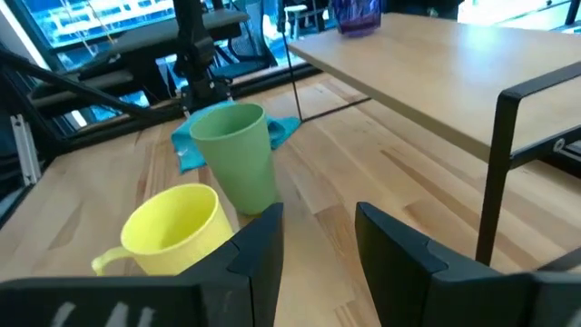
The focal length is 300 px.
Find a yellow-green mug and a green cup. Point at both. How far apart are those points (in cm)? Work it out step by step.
Yellow-green mug: at (176, 228), depth: about 30.5 cm
Green cup: at (239, 163), depth: about 31.8 cm
Difference in the image plane: about 9.2 cm
Depth difference = 31.8 - 30.5 = 1.3 cm
Distance = sqrt(difference in the image plane^2 + depth difference^2) = sqrt(9.2^2 + 1.3^2) = 9.3 cm
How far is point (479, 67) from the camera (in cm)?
25.6
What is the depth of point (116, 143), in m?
0.669
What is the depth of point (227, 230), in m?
0.276
